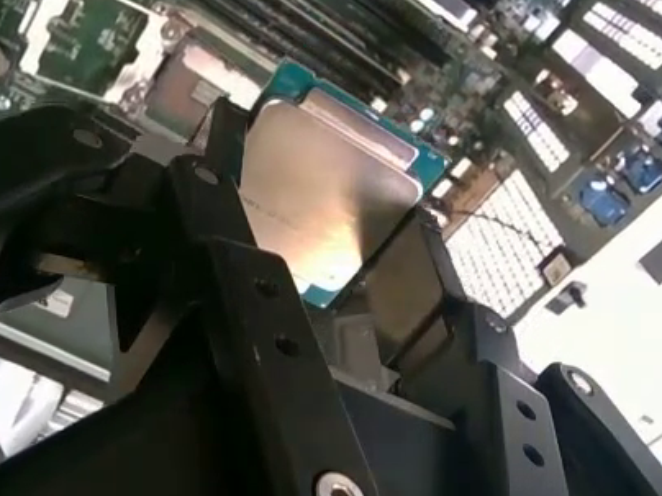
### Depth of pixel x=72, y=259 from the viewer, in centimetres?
9.9

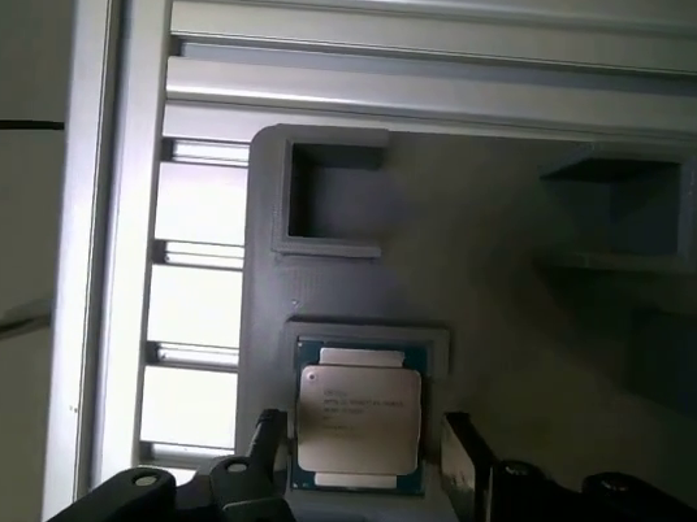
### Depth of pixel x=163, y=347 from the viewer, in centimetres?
19.6

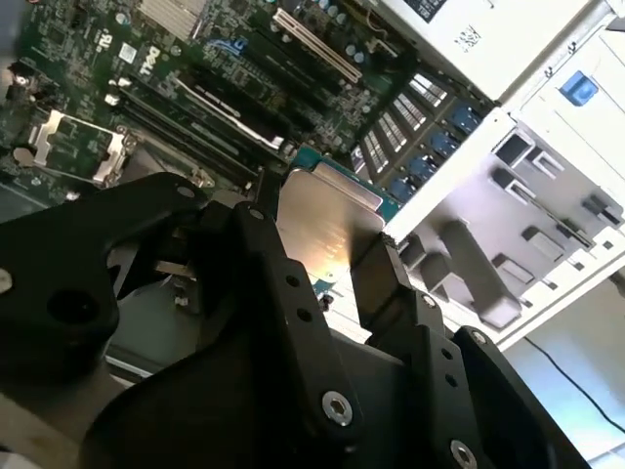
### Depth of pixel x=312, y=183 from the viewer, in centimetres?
13.7

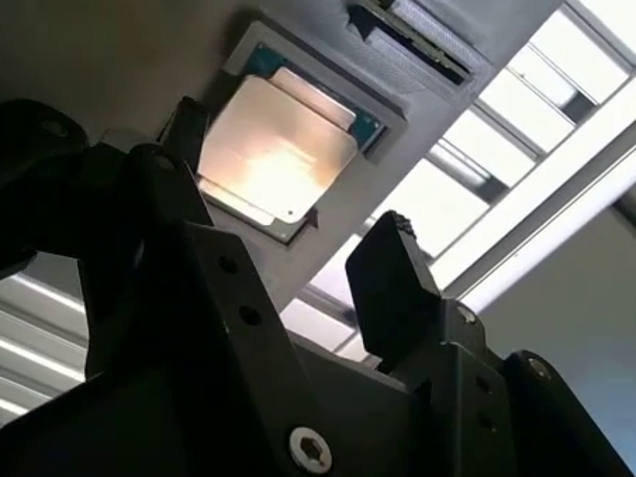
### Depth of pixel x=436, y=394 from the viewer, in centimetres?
9.3

